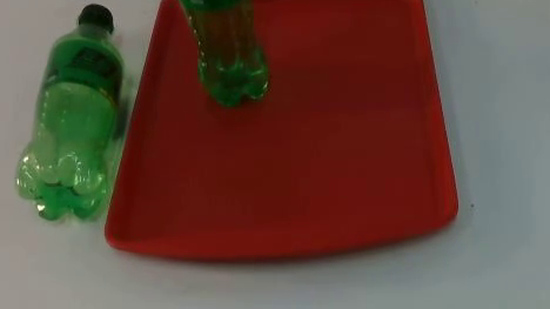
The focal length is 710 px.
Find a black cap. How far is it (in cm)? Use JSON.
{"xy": [96, 15], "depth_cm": 65.1}
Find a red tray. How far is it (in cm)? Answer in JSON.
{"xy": [328, 166], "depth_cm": 55.9}
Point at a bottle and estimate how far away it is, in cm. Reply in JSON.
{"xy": [62, 172], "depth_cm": 51.4}
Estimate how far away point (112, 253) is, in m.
0.518
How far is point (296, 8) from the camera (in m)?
0.708
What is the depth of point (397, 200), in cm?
53.0
